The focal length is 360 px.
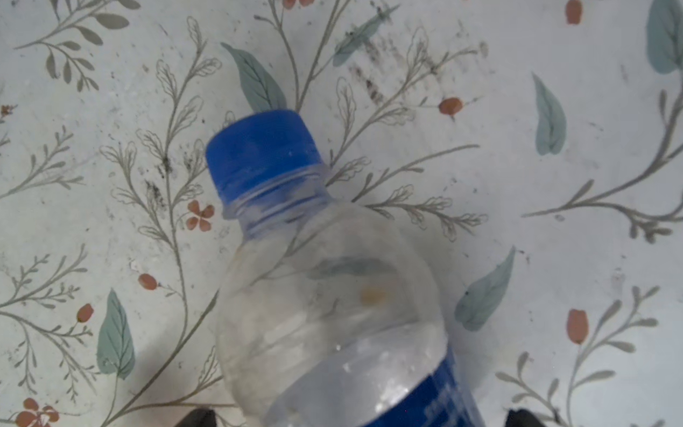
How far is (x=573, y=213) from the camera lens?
121 mm

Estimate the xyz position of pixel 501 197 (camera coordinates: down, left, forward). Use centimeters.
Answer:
(-0.5, -5.6, 12.4)

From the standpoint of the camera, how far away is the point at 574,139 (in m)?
0.120

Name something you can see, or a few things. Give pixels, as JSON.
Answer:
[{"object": "clear blue-capped bottle", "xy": [338, 310]}]

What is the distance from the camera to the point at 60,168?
0.500 feet

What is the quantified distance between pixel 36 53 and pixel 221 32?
3.08 inches

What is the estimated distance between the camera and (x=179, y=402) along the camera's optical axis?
146 mm

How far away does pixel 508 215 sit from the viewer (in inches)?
4.88

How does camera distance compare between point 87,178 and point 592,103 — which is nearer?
point 592,103

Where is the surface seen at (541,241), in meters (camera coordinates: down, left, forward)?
(0.009, -0.070, 0.122)

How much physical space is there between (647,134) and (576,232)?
3.8 cm

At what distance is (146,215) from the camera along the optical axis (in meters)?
0.147

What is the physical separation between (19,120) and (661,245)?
0.246 meters

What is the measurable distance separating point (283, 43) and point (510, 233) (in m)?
0.104

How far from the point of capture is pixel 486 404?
0.127 metres

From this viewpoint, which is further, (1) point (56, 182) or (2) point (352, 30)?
(1) point (56, 182)

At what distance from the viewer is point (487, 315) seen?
0.126 meters
